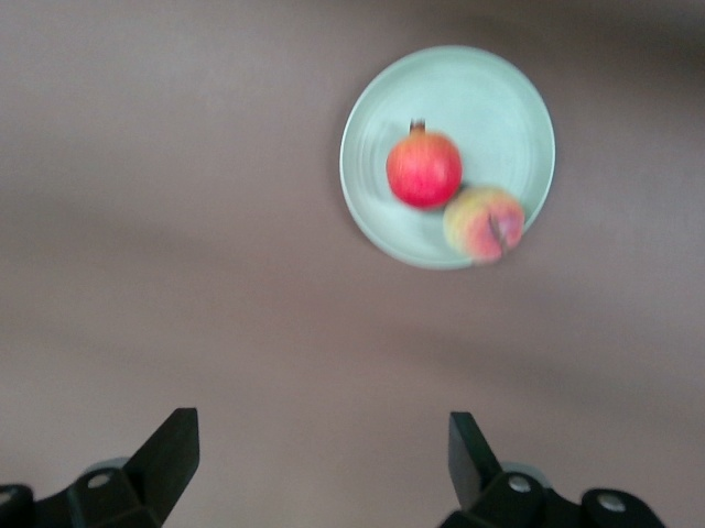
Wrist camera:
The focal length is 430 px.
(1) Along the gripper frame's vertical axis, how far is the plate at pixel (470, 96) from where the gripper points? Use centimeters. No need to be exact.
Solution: Up: 21 centimeters.
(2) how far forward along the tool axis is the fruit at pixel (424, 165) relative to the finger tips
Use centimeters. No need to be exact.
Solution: 26 centimeters.
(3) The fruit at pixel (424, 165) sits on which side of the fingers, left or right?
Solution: Right.
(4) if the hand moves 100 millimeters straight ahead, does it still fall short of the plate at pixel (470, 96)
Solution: Yes.
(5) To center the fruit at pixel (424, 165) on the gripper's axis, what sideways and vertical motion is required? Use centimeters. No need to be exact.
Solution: Right: 8 centimeters, up: 13 centimeters.
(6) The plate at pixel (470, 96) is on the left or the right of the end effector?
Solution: Right.
